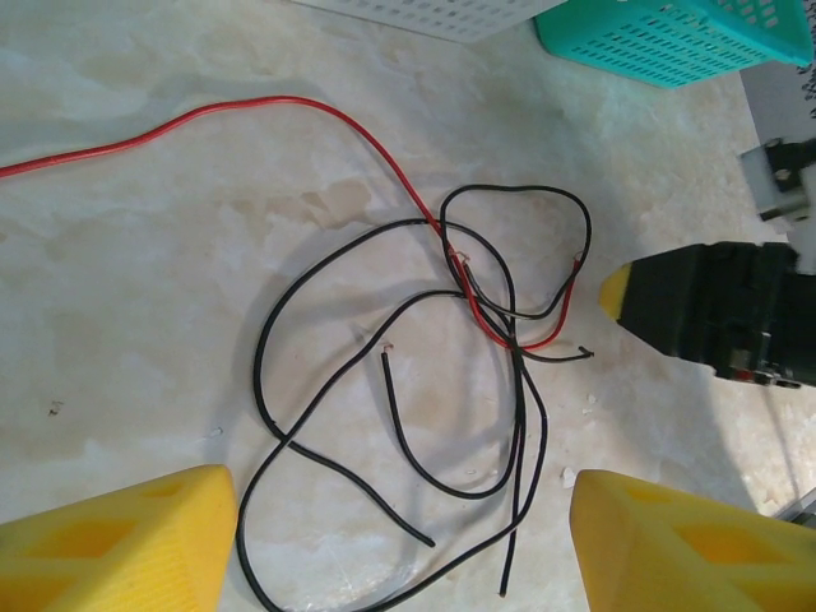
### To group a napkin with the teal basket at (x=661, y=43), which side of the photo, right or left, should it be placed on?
Right.

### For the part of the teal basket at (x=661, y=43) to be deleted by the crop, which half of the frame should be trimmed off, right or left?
Right.

